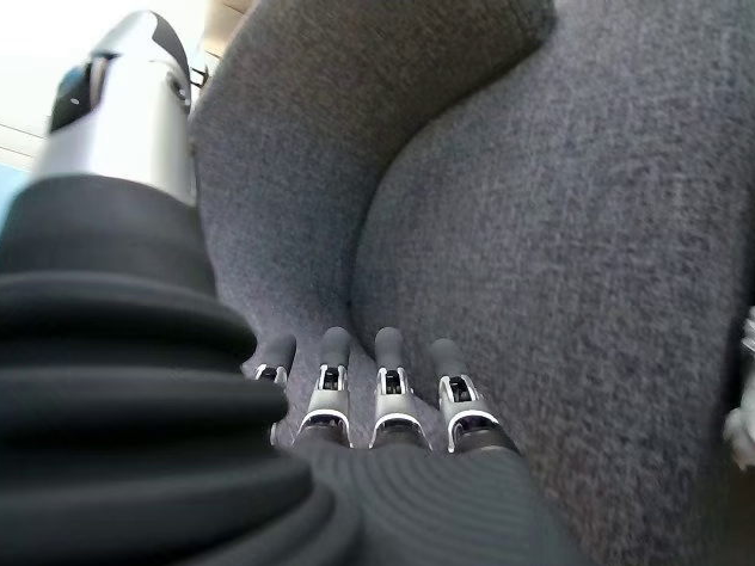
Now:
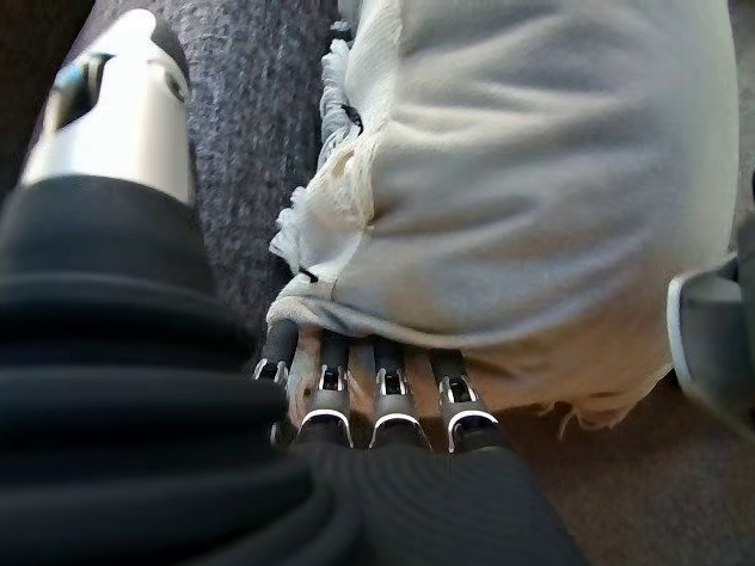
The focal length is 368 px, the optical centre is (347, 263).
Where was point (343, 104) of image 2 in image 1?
out of view
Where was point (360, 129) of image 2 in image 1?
out of view
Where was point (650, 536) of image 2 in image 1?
out of view
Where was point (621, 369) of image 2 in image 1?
out of view
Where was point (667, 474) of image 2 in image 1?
out of view
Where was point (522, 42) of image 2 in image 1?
out of view
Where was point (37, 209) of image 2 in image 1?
on the gripper
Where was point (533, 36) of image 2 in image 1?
out of view
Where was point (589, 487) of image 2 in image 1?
out of view
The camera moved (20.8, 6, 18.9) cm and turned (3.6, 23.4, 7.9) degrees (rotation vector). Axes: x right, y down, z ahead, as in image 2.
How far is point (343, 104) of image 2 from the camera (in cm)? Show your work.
In image 1: out of view, so can't triangulate
Estimated depth ≈ 18.6 cm
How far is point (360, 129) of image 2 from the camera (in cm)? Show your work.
In image 1: out of view, so can't triangulate
Estimated depth ≈ 15.9 cm
